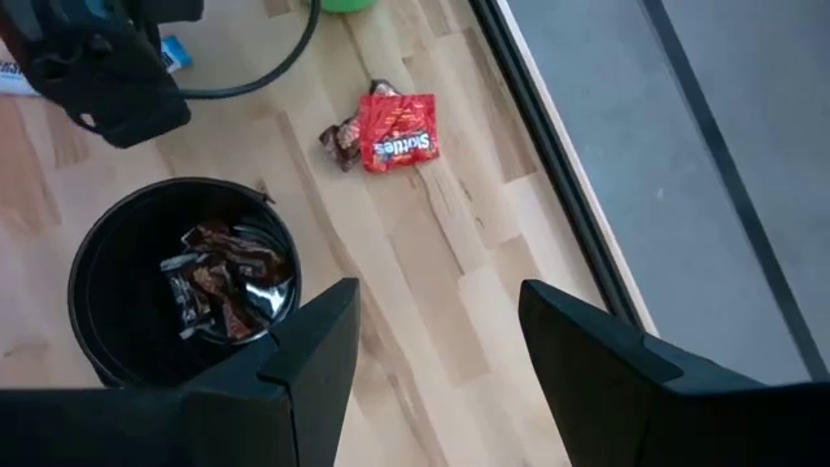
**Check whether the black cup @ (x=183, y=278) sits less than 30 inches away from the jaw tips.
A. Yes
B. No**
A

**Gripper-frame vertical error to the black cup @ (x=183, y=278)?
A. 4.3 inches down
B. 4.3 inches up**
A

